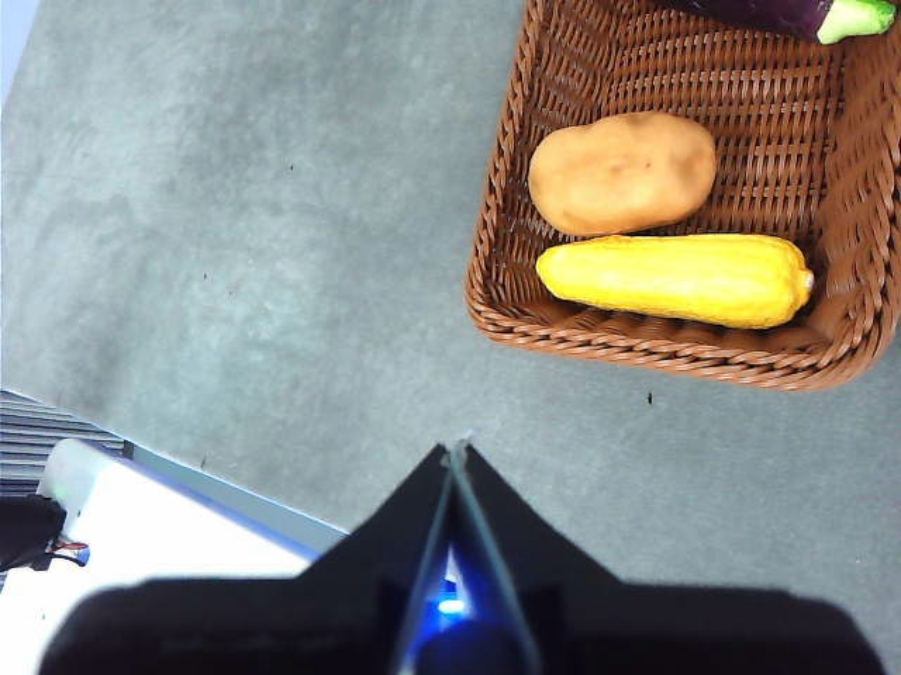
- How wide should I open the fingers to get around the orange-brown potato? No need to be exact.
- 2 in
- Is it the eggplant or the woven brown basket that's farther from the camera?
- the woven brown basket
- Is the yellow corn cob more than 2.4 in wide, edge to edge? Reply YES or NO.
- NO
